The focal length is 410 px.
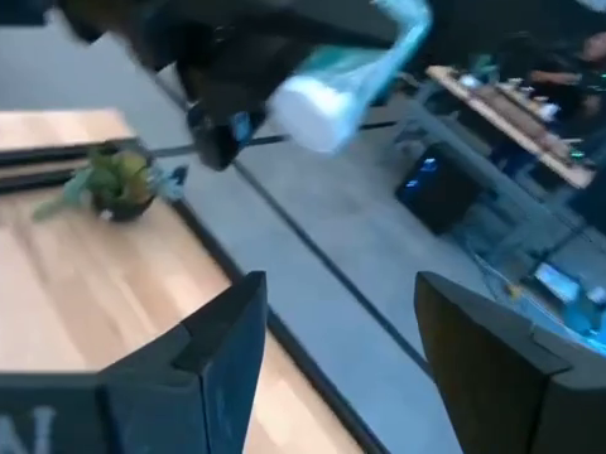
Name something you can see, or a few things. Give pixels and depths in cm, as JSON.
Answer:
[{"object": "small green plant", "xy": [112, 177], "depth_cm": 56.9}]

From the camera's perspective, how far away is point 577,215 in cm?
269.5

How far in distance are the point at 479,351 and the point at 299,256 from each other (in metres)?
2.075

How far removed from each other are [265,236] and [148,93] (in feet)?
4.081

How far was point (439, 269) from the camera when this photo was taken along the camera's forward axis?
2676 mm

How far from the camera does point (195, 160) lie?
7.689 feet

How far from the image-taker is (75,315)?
509 millimetres

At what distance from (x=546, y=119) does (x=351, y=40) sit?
8.753 feet

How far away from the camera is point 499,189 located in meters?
2.580

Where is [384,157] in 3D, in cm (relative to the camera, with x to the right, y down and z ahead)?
(70.8, -61.0, 359.2)

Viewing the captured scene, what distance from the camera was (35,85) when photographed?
2101 mm

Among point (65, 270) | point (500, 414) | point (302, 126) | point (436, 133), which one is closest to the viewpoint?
point (500, 414)

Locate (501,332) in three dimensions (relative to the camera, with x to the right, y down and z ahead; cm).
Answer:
(3.5, 1.9, 7.3)

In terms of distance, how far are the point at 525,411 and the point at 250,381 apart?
0.061 m

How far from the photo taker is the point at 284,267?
204.0 cm

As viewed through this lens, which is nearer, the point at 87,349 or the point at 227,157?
the point at 227,157

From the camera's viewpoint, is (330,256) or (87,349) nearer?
(87,349)

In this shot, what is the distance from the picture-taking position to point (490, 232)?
3194mm
